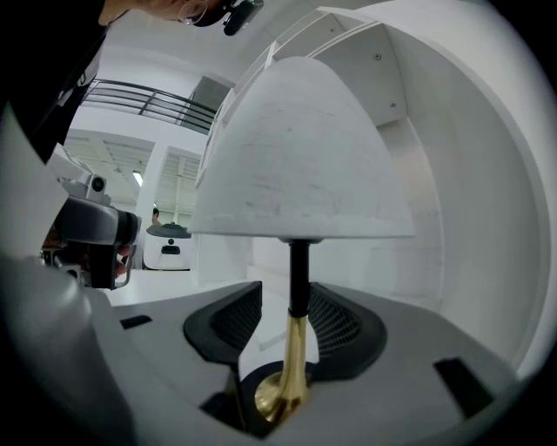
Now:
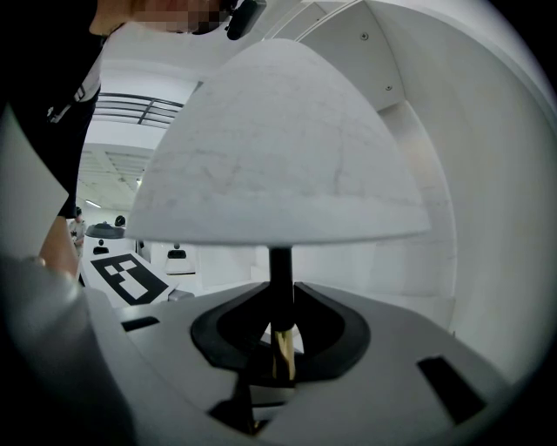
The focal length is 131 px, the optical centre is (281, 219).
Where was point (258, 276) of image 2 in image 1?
[254, 275]
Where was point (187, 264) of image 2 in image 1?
[180, 260]
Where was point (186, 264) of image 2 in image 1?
[179, 260]
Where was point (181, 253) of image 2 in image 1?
[175, 249]
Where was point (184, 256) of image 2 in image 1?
[178, 252]
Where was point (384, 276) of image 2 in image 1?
[378, 279]
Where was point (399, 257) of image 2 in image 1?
[392, 262]
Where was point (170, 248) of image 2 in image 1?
[164, 244]
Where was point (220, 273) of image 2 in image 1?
[217, 270]
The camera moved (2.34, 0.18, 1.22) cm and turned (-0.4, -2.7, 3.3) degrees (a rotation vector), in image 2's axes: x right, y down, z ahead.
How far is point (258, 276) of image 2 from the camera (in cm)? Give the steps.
Same point in image 1: (254, 275)
Lens distortion: small
Without the rotation = (254, 275) rotated by (0.4, 2.7, -3.3) degrees = (264, 275)
Parallax in x = 264 - 258 = 6 px, too small to triangulate
Estimated depth ~ 51.3 cm
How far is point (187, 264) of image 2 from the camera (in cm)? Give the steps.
Same point in image 1: (180, 260)
Lens distortion: too large to triangulate
Estimated depth ~ 101.3 cm
